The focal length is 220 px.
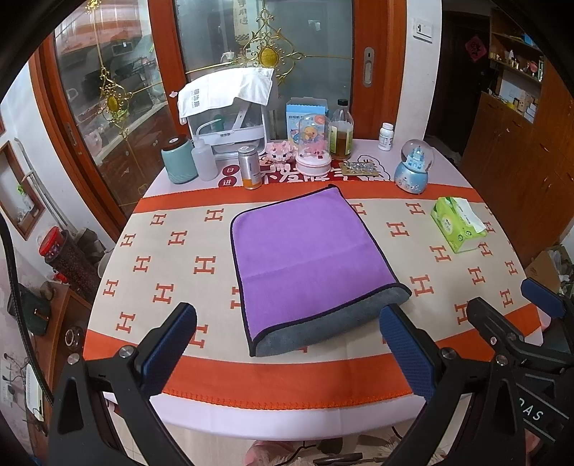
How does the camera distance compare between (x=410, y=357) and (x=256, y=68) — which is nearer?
(x=410, y=357)

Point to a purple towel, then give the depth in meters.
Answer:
(305, 251), 0.443 meters

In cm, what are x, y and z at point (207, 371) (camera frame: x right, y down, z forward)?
(-12.9, 21.2, 30.4)

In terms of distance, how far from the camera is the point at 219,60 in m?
0.555

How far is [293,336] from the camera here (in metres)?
0.323

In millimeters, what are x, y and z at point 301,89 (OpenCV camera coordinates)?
(57, -563, 667)

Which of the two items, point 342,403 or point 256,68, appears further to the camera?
point 256,68

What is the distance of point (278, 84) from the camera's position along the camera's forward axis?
2.106 ft

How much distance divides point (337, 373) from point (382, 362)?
0.077m

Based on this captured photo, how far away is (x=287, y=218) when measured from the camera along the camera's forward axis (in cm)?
50.1

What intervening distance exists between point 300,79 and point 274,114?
17.6 cm

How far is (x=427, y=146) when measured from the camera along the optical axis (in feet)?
1.524

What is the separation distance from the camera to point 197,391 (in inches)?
10.99

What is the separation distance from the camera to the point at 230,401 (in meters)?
0.273

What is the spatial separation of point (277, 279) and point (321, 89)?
702mm

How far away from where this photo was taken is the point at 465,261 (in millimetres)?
400

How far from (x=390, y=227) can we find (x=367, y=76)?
586mm

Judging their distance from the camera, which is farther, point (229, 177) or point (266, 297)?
point (229, 177)
